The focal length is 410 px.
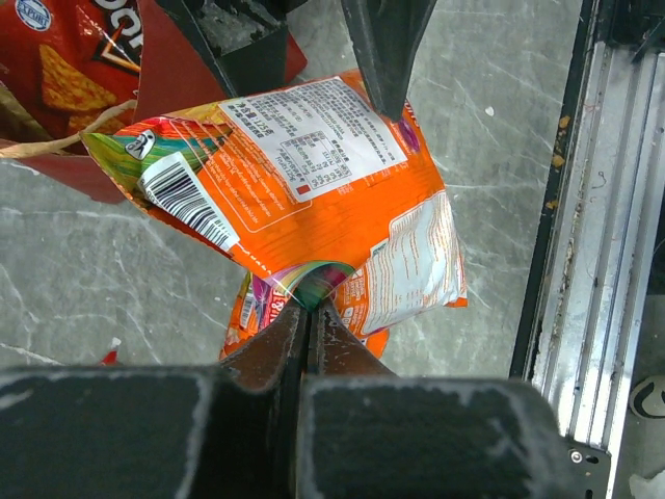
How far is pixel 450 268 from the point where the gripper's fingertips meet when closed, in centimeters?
6.4

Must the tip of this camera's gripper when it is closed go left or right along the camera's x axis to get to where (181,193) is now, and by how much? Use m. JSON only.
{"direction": "left", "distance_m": 0.046}

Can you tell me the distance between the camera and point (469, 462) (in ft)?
0.097

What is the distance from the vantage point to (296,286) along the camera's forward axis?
12.0 cm

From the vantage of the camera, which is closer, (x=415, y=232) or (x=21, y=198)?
(x=415, y=232)

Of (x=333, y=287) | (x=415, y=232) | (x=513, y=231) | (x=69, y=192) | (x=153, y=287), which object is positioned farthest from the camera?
(x=69, y=192)

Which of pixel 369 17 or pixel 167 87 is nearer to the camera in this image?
pixel 369 17

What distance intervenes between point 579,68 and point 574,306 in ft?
0.851

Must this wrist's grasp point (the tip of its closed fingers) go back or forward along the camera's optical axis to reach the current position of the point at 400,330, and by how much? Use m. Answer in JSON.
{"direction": "forward", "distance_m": 0.281}

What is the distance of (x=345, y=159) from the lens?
0.145m

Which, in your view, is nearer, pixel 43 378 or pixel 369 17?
pixel 43 378

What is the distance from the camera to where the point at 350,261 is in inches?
5.27

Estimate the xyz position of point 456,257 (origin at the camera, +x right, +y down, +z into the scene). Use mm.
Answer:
(58, 2, 189)

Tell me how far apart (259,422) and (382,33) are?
137 mm

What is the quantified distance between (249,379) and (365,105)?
0.121 metres

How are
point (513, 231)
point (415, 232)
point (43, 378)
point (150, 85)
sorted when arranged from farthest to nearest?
1. point (513, 231)
2. point (150, 85)
3. point (415, 232)
4. point (43, 378)

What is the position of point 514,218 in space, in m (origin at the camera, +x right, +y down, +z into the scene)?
(0.194, -0.035, 0.428)

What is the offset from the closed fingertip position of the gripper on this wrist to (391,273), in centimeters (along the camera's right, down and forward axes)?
(2.2, -1.0, 1.0)

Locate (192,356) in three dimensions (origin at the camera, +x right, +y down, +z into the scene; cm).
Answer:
(-15.7, 11.8, 46.0)

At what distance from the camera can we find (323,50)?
484mm

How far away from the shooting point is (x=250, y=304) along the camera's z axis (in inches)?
16.90

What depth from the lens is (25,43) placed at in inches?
13.02

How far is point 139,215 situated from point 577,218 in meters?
0.494

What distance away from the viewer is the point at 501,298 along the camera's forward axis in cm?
42.0

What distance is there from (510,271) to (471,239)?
0.052m

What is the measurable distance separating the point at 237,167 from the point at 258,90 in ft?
0.306

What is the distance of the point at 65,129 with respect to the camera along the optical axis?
0.375 meters
